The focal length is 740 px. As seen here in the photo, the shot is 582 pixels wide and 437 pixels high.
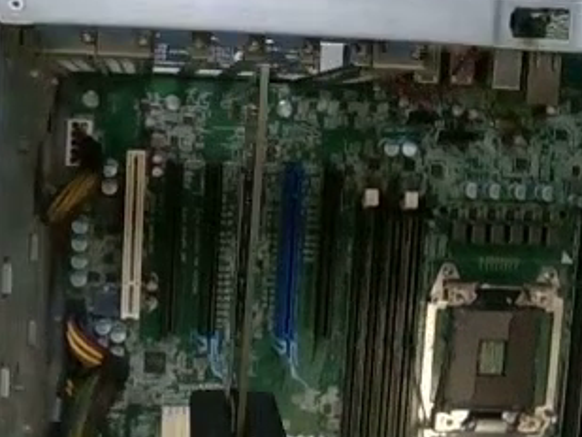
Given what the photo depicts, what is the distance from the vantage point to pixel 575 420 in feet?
1.444

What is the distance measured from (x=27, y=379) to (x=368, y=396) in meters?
0.188

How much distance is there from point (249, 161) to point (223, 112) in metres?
0.029

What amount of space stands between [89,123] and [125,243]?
0.207 feet

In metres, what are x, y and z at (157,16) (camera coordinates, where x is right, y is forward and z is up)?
(-0.041, 0.224, 0.063)

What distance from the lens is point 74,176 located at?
30.7cm

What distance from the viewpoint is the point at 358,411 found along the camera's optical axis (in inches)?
16.31

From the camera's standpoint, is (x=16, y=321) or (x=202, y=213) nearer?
(x=16, y=321)

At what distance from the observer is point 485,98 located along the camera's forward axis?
0.408 m

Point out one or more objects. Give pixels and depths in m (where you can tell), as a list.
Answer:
- ram (247,217)
- socket (490,364): 0.427 m

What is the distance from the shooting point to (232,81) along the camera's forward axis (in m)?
0.381

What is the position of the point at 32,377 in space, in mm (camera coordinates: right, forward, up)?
(-115, 320, -71)

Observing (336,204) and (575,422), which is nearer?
(336,204)

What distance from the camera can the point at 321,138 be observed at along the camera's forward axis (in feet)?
1.293

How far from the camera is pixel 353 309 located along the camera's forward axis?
405 mm

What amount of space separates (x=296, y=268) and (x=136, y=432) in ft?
0.404

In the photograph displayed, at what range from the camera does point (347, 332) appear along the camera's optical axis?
0.409 metres

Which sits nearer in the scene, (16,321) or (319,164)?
(16,321)
